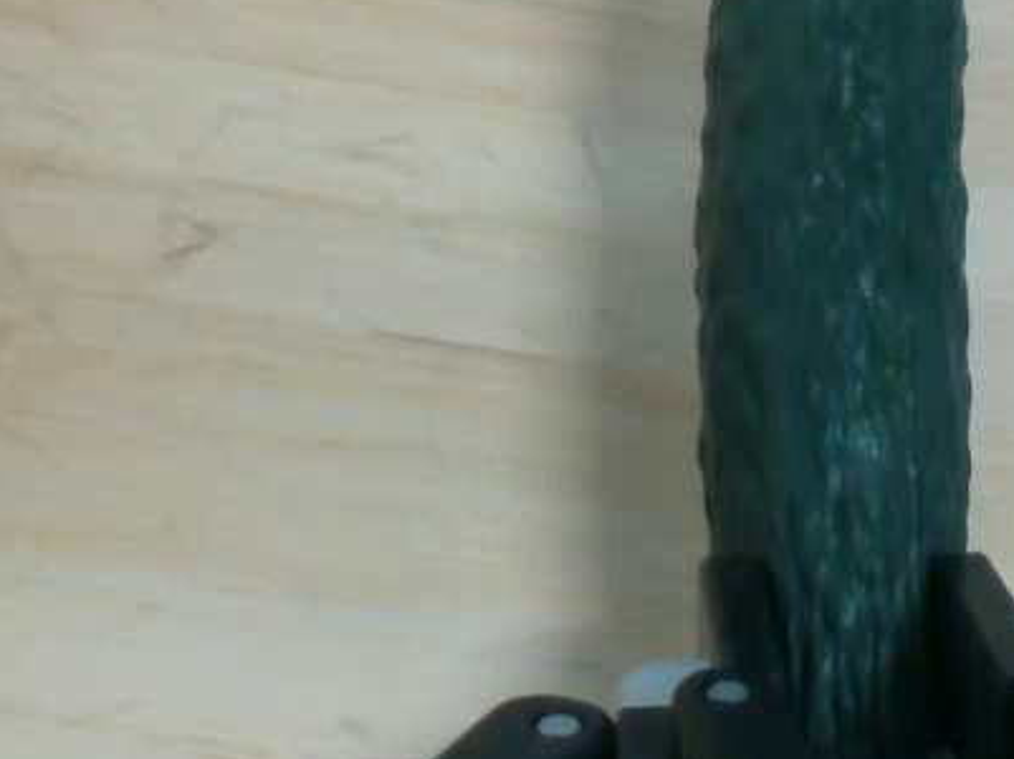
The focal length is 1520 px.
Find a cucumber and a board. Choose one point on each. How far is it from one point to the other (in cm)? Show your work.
Cucumber: at (835, 370), depth ≈ 19.3 cm
Board: at (223, 370), depth ≈ 26.2 cm
Gap in the image plane ≈ 9.4 cm
Depth gap = 26.2 - 19.3 = 6.9 cm
Total distance = √(gap in the image plane² + depth gap²) = √(9.4² + 6.9²) = 11.7 cm
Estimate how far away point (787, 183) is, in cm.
20.2
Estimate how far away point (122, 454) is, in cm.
25.4
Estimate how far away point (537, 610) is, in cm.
25.0
